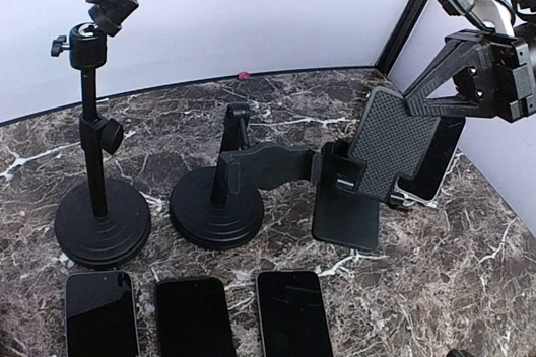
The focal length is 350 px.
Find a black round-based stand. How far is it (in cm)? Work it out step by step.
Position in the image: (214, 225)
Endpoints: (174, 190), (256, 232)
Size in the image = sqrt((256 - 174)**2 + (232 - 190)**2) = 92 px
Physical size ~ 10.7 cm
Depth = focal length * physical size / size in the image = 350 * 10.7 / 92 = 40.7 cm
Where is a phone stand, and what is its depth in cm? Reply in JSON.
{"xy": [104, 213], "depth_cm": 32.5}
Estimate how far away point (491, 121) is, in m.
0.66
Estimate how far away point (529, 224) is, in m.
0.64
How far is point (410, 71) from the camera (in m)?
0.80
